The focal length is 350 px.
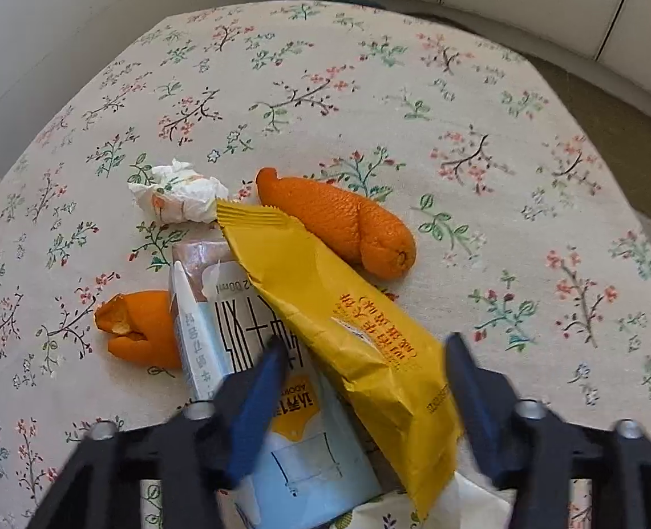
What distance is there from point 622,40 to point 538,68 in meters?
0.24

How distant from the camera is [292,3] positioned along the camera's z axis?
288mm

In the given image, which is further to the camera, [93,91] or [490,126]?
[93,91]

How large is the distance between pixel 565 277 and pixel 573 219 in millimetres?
46

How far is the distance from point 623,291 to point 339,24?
307mm

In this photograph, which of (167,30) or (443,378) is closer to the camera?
(443,378)

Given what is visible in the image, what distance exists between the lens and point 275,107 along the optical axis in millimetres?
225

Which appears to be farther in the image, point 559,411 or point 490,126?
point 490,126

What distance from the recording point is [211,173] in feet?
0.70

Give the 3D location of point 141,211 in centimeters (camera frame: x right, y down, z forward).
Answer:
(-12.3, -3.4, 20.8)

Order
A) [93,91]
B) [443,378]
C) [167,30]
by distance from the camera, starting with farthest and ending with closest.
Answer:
1. [167,30]
2. [93,91]
3. [443,378]

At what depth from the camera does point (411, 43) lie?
0.802 feet

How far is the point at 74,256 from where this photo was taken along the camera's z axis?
0.656ft

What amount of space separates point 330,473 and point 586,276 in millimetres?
173

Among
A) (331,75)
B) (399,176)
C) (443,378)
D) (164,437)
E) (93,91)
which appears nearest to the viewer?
(164,437)

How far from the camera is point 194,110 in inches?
9.25

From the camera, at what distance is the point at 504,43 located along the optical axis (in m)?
0.66

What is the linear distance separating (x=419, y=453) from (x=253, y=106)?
230 millimetres

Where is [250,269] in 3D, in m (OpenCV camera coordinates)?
(-0.024, 0.002, 0.113)

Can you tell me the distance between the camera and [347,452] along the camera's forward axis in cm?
11.7

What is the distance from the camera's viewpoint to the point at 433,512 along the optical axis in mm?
101

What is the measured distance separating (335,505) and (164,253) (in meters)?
0.16

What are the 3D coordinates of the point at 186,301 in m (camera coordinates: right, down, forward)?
(-0.053, 0.014, 0.125)
